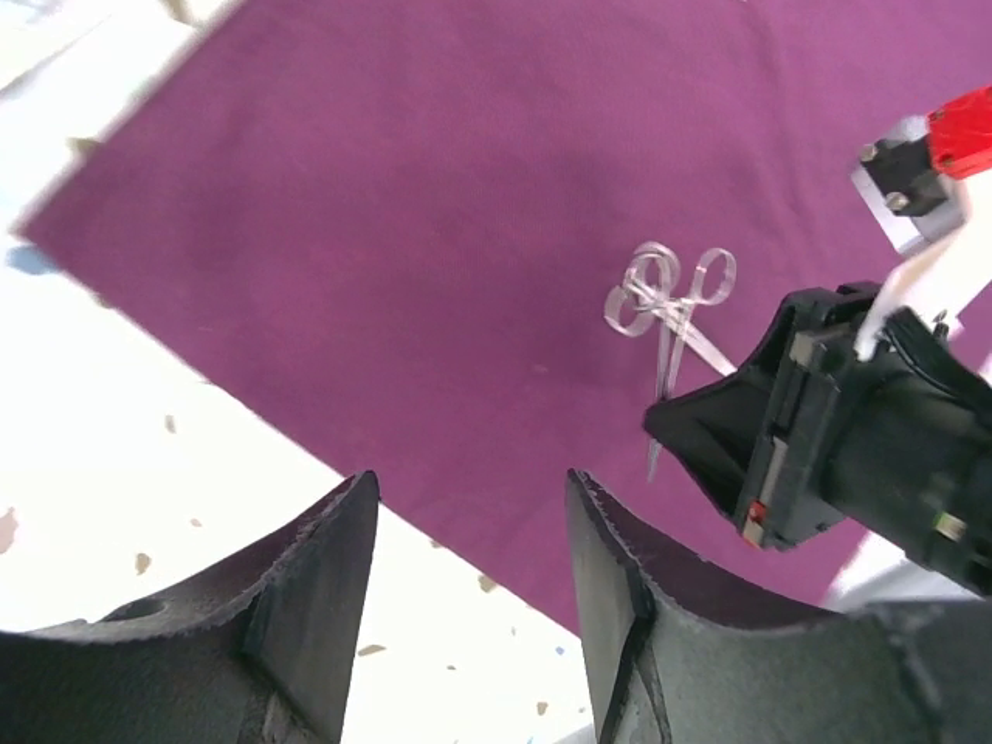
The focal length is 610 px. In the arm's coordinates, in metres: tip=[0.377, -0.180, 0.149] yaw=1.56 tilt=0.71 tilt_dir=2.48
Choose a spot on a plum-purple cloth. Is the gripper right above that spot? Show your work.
Plum-purple cloth: at (377, 210)
Spot straight below the gripper: (338, 352)
Gap right in the picture ≈ 0.020 m
Gap up in the picture ≈ 0.059 m
Picture right, in the arm's axes = (cos(yaw), sin(yaw)) = (cos(1.56), sin(1.56)) = (0.011, 1.000)
Picture up, in the arm's axes = (-sin(yaw), cos(yaw)) = (-1.000, 0.011)
Move = gap right × picture right + gap up × picture up = 0.020 × (0.011, 1.000) + 0.059 × (-1.000, 0.011) = (-0.059, 0.021) m
New position = tip + move = (0.377, -0.180) + (-0.059, 0.021) = (0.318, -0.159) m
Distance to move = √((-0.059)² + 0.021²) = 0.063 m
Lined up (within 0.02 m)? 0.063 ≥ 0.02, so no
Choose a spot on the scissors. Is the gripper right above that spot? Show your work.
Scissors: at (653, 301)
Spot straight below the gripper: (338, 352)
Gap right in the picture ≈ 0.177 m
Gap up in the picture ≈ 0.010 m
Picture right, in the arm's axes = (cos(yaw), sin(yaw)) = (cos(1.56), sin(1.56)) = (0.011, 1.000)
Picture up, in the arm's axes = (-sin(yaw), cos(yaw)) = (-1.000, 0.011)
Move = gap right × picture right + gap up × picture up = 0.177 × (0.011, 1.000) + 0.010 × (-1.000, 0.011) = (-0.008, 0.177) m
New position = tip + move = (0.377, -0.180) + (-0.008, 0.177) = (0.369, -0.003) m
Distance to move = √((-0.008)² + 0.177²) = 0.177 m
Lined up (within 0.02 m)? 0.177 ≥ 0.02, so no
